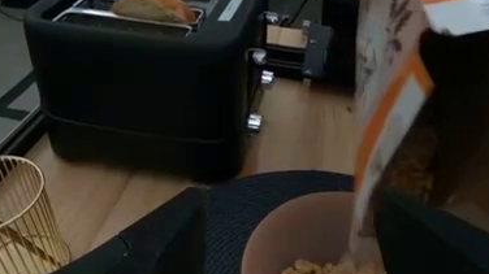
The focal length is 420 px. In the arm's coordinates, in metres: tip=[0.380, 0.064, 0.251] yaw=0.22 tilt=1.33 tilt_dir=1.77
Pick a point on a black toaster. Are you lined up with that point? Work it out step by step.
Black toaster: pixel (150, 85)
Where the gripper would land if it went straight down: below the image
Offset right in the image ≈ -0.111 m
Offset up in the image ≈ 0.281 m
Image right, in the arm's axes = (cos(yaw), sin(yaw)) = (cos(0.22), sin(0.22)) = (0.976, 0.218)
Image up, in the arm's axes = (-sin(yaw), cos(yaw)) = (-0.218, 0.976)
Move = offset right × image right + offset up × image up = -0.111 × (0.976, 0.218) + 0.281 × (-0.218, 0.976) = (-0.170, 0.250) m
Target = tip + move = (0.380, 0.064) + (-0.170, 0.250) = (0.210, 0.314) m
Distance to move = √((-0.170)² + 0.250²) = 0.302 m
Lined up (within 0.02 m)? 0.302 ≥ 0.02, so no
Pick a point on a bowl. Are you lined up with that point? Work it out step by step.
Bowl: pixel (303, 230)
Where the gripper would land if it went straight down: below the image
Offset right in the image ≈ 0.039 m
Offset up in the image ≈ 0.183 m
Image right, in the arm's axes = (cos(yaw), sin(yaw)) = (cos(0.22), sin(0.22)) = (0.976, 0.218)
Image up, in the arm's axes = (-sin(yaw), cos(yaw)) = (-0.218, 0.976)
Move = offset right × image right + offset up × image up = 0.039 × (0.976, 0.218) + 0.183 × (-0.218, 0.976) = (-0.002, 0.187) m
Target = tip + move = (0.380, 0.064) + (-0.002, 0.187) = (0.378, 0.251) m
Distance to move = √((-0.002)² + 0.187²) = 0.187 m
Lined up (within 0.02 m)? 0.187 ≥ 0.02, so no
